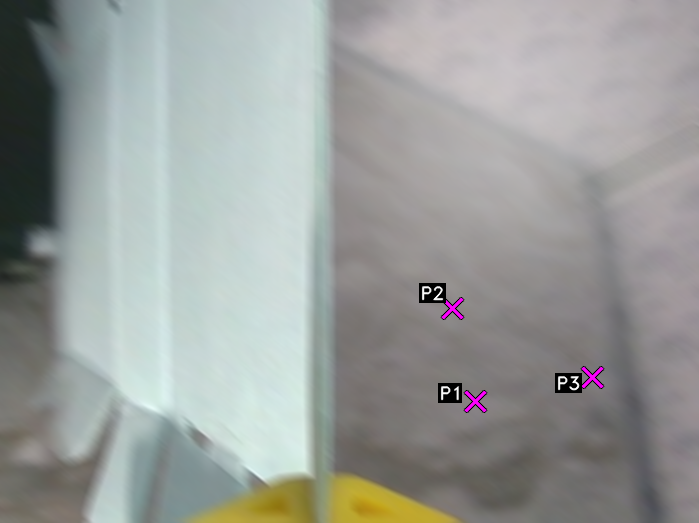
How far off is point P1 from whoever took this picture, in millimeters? 558
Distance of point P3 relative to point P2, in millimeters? 206
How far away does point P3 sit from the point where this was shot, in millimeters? 671
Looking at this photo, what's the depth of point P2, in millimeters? 585
